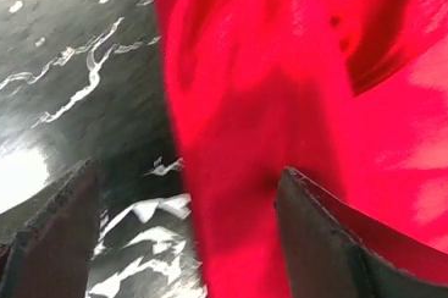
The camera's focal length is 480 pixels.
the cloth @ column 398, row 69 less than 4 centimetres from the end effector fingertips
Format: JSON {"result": false}
